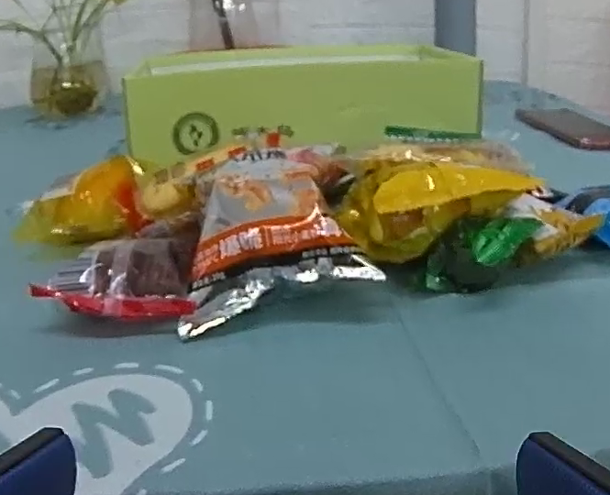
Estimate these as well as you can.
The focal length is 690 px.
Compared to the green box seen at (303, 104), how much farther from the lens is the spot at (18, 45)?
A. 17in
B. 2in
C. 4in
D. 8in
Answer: A. 17in
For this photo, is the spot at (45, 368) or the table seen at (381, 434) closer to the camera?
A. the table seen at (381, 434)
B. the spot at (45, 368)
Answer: A. the table seen at (381, 434)
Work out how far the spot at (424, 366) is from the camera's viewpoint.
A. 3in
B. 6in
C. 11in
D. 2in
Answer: C. 11in
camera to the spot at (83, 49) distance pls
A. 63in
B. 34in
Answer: B. 34in
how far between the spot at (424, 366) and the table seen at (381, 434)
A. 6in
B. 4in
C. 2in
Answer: C. 2in
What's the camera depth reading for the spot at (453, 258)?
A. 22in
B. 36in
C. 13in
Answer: C. 13in
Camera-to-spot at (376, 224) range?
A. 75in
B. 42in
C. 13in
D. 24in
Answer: C. 13in
